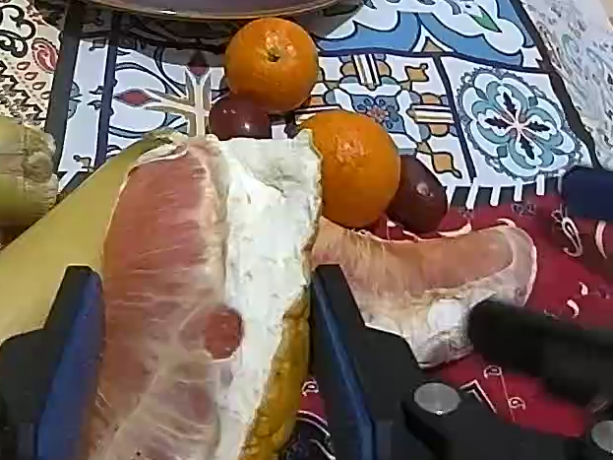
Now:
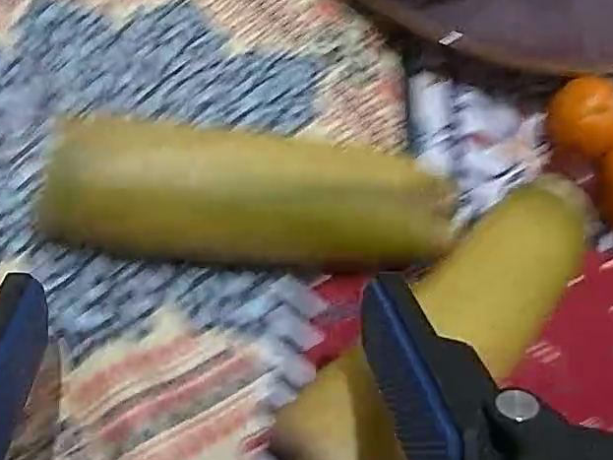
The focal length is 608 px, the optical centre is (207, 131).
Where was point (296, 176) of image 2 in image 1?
out of view
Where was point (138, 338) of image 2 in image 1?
out of view
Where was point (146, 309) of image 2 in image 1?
out of view
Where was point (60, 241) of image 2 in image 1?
out of view
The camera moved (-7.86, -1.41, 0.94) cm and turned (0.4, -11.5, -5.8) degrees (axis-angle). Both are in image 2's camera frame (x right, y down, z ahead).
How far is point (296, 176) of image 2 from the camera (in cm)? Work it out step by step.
Same point in image 1: out of view, so can't triangulate
Depth ≈ 15.4 cm
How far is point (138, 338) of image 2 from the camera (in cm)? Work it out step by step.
Same point in image 1: out of view, so can't triangulate
Depth ≈ 14.8 cm
